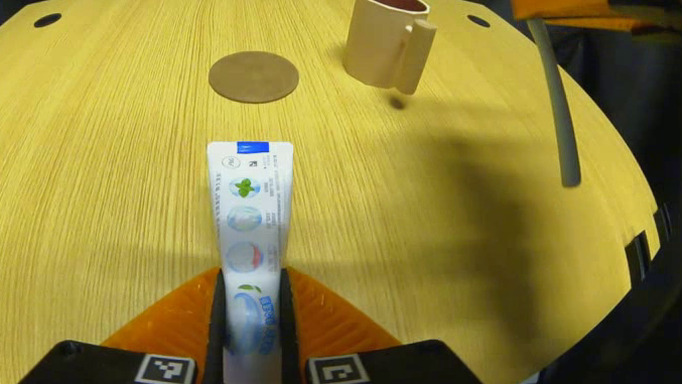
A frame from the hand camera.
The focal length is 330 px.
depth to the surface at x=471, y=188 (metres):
0.266
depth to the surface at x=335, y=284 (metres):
0.194
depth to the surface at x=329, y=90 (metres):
0.298
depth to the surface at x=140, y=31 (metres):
0.299
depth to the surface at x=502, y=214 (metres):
0.259
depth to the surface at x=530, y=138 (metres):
0.334
